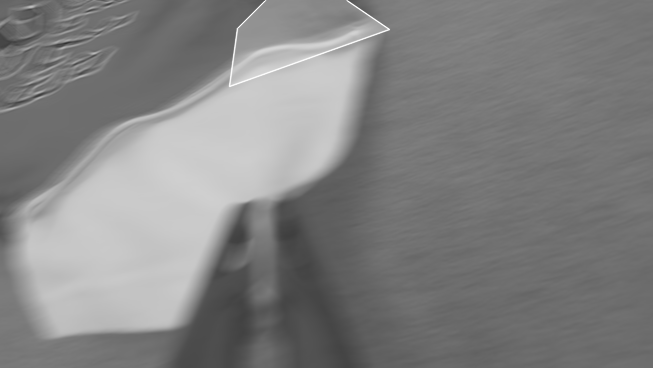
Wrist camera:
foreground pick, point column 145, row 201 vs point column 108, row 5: point column 145, row 201
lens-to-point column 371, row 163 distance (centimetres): 17.0
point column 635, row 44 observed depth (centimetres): 16.5
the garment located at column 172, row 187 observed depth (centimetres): 14.9
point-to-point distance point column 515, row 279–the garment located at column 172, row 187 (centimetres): 11.6
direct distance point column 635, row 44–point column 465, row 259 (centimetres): 10.1
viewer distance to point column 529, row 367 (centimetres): 13.6
